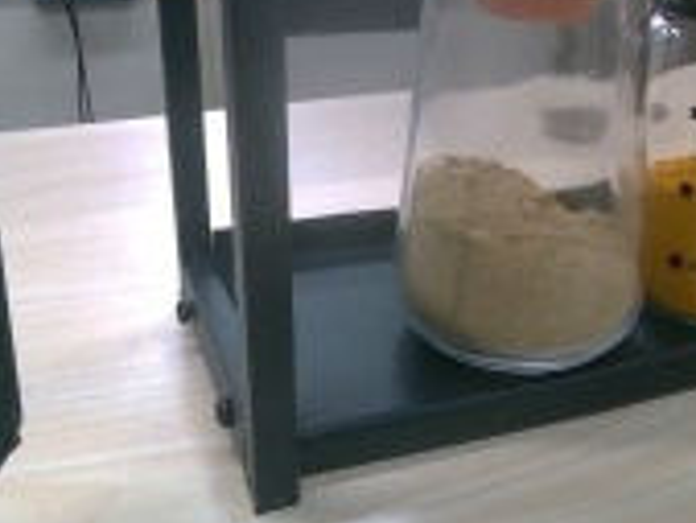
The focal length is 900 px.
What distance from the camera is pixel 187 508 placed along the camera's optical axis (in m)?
0.198

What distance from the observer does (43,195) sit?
0.400 m

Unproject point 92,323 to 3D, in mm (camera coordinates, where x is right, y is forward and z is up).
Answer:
(-80, 281, -19)

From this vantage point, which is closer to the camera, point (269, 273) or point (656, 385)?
point (269, 273)

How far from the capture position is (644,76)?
0.717 feet

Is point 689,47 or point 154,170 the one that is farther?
point 154,170

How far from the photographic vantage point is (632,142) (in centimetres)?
21.8

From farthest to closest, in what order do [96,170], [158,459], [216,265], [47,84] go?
1. [47,84]
2. [96,170]
3. [216,265]
4. [158,459]

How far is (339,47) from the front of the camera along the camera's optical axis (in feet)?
5.197

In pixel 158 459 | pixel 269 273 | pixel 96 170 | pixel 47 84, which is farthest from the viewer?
pixel 47 84

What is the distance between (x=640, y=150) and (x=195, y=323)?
0.456ft

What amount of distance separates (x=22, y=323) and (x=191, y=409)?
8.1 centimetres

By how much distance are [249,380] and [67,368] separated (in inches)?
3.41

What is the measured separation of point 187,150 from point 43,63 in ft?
4.328

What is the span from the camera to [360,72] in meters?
1.613

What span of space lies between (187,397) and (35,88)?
4.511ft

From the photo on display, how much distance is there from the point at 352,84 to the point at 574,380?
4.697 ft

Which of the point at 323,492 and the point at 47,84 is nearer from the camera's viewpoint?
the point at 323,492

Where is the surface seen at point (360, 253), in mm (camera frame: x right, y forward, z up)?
(4, 313, 3)

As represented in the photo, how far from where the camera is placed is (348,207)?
382 millimetres

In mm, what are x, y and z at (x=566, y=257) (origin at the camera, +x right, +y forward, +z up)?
(53, 218, 1)

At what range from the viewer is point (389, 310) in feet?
0.891

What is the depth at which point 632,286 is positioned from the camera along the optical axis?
0.766 feet
